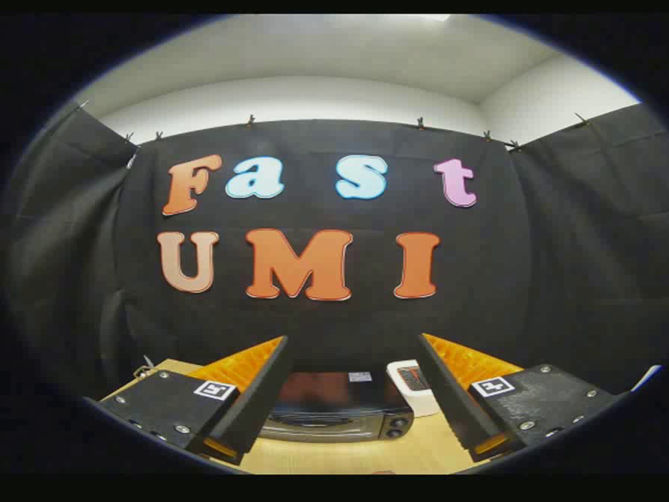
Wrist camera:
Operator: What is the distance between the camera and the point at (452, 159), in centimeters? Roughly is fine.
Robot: 88 centimeters
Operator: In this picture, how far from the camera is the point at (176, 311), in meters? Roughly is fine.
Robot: 0.79 meters
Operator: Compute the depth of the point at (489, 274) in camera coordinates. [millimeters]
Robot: 833 millimeters
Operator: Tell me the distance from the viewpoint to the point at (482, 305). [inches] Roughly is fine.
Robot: 32 inches
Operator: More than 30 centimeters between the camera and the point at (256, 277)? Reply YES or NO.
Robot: YES
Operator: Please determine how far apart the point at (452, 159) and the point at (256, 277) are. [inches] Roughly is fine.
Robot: 37 inches
